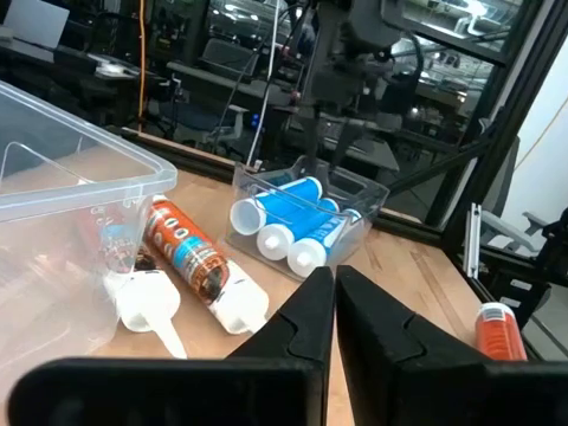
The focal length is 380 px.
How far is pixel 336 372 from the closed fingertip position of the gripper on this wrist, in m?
0.30

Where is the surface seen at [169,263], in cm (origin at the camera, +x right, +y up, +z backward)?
(-13.1, -5.8, -44.6)

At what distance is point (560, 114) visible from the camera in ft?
8.01

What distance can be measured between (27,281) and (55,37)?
2.82m

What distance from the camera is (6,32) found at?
7.551 feet

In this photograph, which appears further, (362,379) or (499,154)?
(499,154)

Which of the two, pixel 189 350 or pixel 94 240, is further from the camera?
pixel 189 350

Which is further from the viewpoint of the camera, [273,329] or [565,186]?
[565,186]

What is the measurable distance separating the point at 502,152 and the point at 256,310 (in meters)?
0.59

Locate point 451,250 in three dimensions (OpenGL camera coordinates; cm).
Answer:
(35.3, -7.9, -78.9)

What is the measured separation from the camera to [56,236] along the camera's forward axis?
0.742ft

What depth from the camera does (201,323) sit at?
14.79 inches

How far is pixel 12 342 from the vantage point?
0.784ft

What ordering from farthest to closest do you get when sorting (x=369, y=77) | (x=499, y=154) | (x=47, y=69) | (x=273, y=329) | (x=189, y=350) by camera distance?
(x=47, y=69), (x=499, y=154), (x=369, y=77), (x=189, y=350), (x=273, y=329)

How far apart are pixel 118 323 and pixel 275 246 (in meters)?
0.21

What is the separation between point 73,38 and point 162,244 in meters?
2.90

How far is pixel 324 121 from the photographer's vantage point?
50.8 centimetres

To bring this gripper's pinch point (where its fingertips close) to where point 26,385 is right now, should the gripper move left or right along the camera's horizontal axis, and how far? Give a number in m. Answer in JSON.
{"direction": "left", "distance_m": 0.039}

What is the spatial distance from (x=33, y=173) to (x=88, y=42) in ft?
9.47

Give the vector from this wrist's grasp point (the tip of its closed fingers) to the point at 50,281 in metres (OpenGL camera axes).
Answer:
(-0.159, -0.022, -0.132)

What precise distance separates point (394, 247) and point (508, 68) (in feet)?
1.29

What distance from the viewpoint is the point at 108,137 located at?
1.069 ft

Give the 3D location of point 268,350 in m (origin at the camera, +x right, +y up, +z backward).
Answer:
(-0.002, -0.022, -0.060)

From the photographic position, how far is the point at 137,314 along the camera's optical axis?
1.107ft

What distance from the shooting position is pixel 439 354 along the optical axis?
2.24 inches

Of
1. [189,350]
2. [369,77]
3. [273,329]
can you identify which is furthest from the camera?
[369,77]

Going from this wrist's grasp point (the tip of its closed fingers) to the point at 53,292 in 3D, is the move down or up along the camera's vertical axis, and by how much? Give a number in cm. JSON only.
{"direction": "down", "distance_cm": 3.1}
